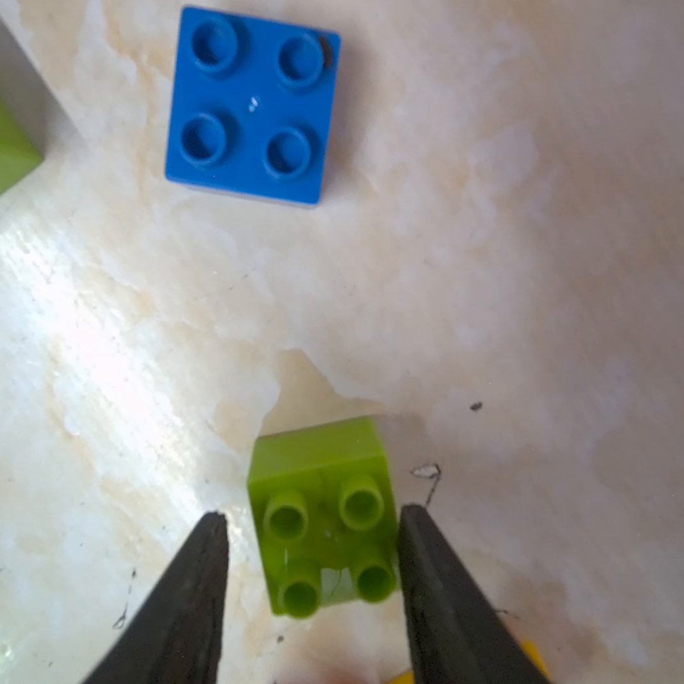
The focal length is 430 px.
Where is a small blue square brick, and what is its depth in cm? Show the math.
Pixel: (257, 70)
Edges: (173, 94), (330, 116)
Size in pixels = √((330 − 173)² + (116 − 94)²) = 159 px
Actual size ≈ 3.1 cm
Distance = focal length × actual size ÷ size in pixels = 430 × 3.1 ÷ 159 = 8.4 cm
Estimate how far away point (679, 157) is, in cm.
10.9
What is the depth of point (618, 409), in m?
0.116
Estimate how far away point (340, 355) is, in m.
0.112
